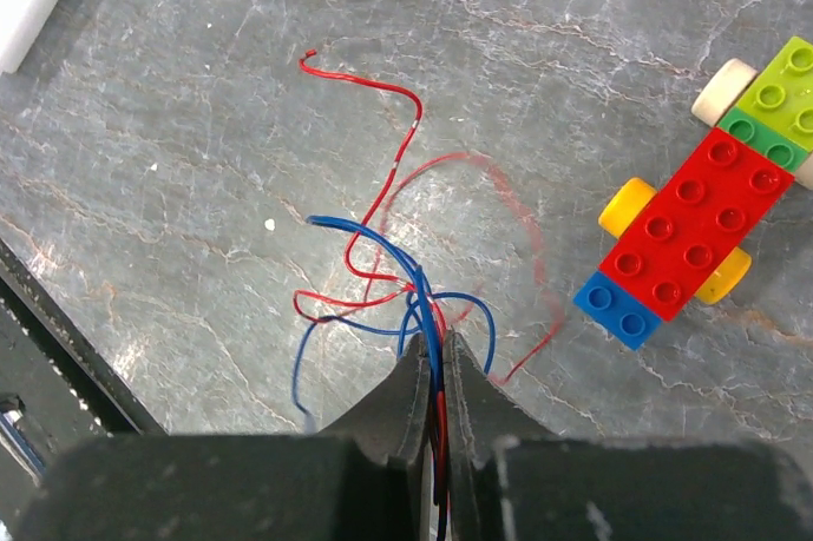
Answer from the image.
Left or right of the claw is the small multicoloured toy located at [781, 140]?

right

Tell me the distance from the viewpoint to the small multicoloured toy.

7.3 in

